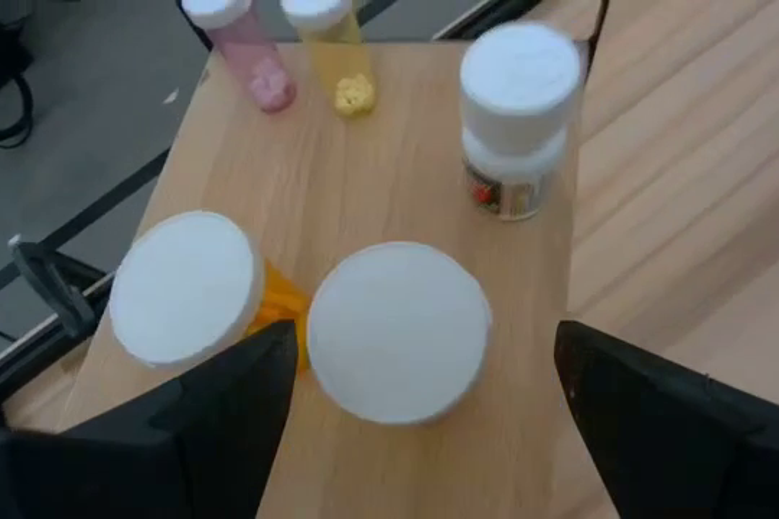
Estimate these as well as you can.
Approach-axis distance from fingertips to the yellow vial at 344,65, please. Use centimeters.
Around 12.0 cm.
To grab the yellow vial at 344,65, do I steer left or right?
Left.
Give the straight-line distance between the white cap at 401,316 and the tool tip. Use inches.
Around 0.4 in.
